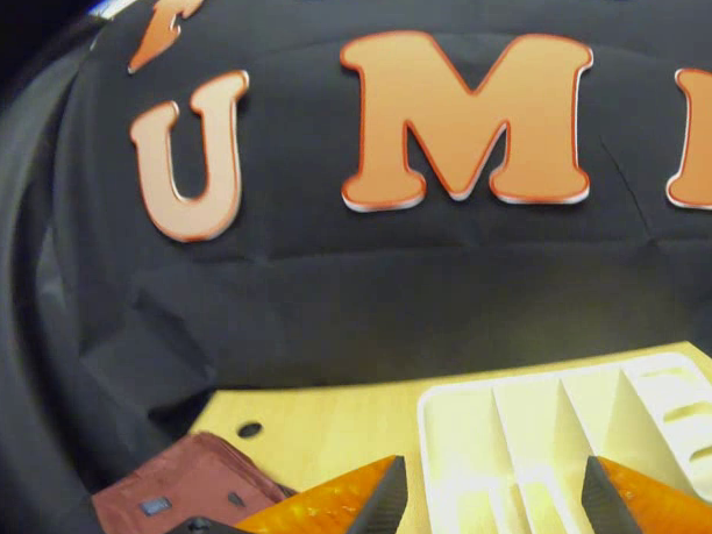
How far is the point at x=435, y=151 from me, looking through this camera, in m? Reply in plain English.
Answer:
The depth is 0.489 m.
How far is the point at x=597, y=502 from me, looking through this camera, in m? Reply in plain English.
Answer:
The depth is 0.095 m.
How far is the point at x=633, y=152 from me, looking through this camera, in m? Reply in plain English.
Answer:
The depth is 0.434 m.
How far is the point at x=629, y=327 from me, looking through this camera, in m? Reply in plain English.
Answer:
The depth is 0.536 m.
How far is the point at x=639, y=382 from me, looking through this camera, in m? Reply in plain English.
Answer:
The depth is 0.310 m.
How far is the point at x=341, y=113 from me, looking through this camera, in m? Reply in plain English.
Answer:
The depth is 0.501 m.
At what distance from the camera does the point at x=598, y=237 appear, in m? Reply in plain English.
Answer:
Its depth is about 0.503 m.
